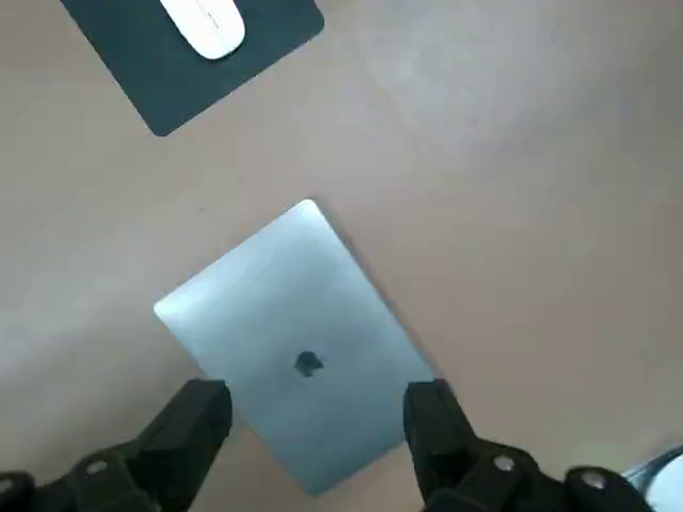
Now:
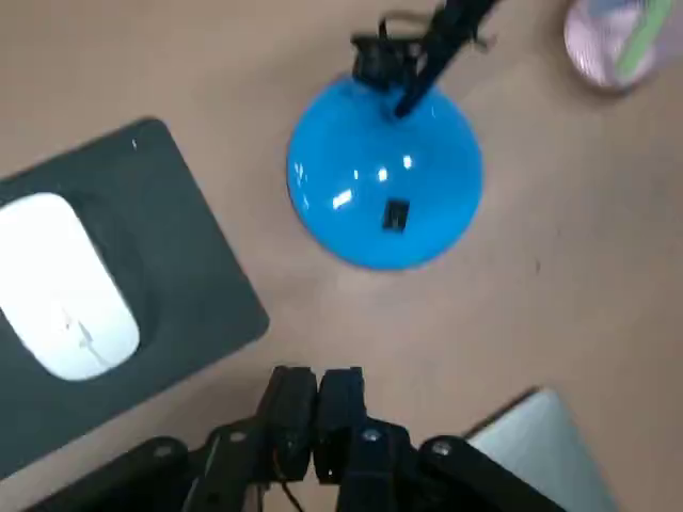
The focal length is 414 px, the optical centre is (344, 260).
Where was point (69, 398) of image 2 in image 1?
[208, 77]
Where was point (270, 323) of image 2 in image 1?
[325, 23]
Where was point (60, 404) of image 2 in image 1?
[203, 82]
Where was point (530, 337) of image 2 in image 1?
[513, 27]
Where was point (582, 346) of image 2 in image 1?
[554, 33]
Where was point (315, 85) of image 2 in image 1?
out of view
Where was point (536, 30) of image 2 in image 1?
out of view
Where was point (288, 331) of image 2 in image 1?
[338, 28]
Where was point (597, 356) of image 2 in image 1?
[566, 41]
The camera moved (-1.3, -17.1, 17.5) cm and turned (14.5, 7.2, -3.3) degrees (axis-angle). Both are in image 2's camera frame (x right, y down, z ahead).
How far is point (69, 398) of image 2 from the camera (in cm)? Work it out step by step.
Match in image 1: (208, 77)
Lens distortion: small
Without the rotation = (208, 77) rotated by (-14.5, -7.2, 3.3) degrees = (168, 178)
Disparity in y = 178 − 398 = -220 px
Pixels from centre = 178 − 260 = -82 px
Depth = (focal length × move down − pixels from centre × move ahead) / disparity = (414 × (-17.1) − (-82) × 17.5) / (-220) = (-7079.4 − (-1435)) / (-220) = -5644.4 / (-220) = 25.7 cm
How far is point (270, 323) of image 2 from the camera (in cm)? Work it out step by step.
Match in image 1: (325, 23)
Lens distortion: small
Without the rotation = (325, 23) rotated by (-14.5, -7.2, 3.3) degrees = (286, 143)
Disparity in y = 143 − 323 = -180 px
Pixels from centre = 143 − 260 = -117 px
Depth = (focal length × move down − pixels from centre × move ahead) / disparity = (414 × (-17.1) − (-117) × 17.5) / (-180) = (-7079.4 − (-2047.5)) / (-180) = -5031.9 / (-180) = 28.0 cm
